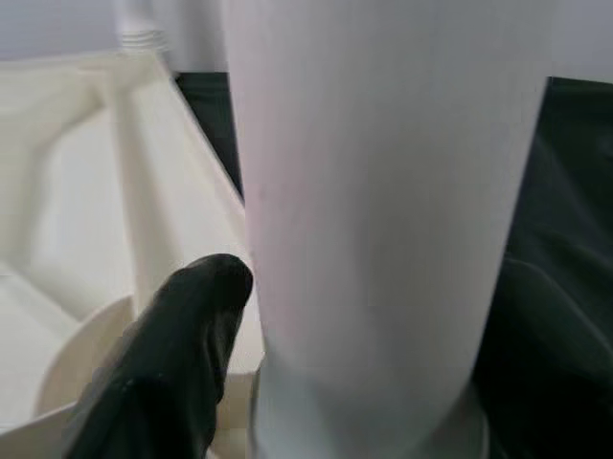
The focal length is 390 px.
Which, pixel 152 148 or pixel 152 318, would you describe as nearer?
pixel 152 318

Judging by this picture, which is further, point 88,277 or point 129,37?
point 129,37

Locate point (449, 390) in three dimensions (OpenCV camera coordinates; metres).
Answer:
(0.022, 0.026, 0.061)

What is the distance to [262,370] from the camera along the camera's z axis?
0.072 meters

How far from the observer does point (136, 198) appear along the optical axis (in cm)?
24.1

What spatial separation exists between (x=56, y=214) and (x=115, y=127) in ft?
0.434

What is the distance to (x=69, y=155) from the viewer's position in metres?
0.295

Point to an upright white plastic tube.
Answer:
(382,192)

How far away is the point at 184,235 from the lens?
21.5 cm

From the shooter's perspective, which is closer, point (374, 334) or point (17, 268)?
point (374, 334)

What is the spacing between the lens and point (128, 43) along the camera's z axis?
0.426 meters

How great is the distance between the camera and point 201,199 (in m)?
0.245

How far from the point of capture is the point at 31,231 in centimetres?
21.3

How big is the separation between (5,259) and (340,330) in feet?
0.677

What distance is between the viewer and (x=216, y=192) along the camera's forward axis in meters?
0.252

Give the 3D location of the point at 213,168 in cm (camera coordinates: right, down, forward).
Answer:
(-6.7, -3.9, 27.4)

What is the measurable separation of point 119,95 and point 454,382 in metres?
0.403

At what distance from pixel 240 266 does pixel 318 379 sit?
0.113 ft
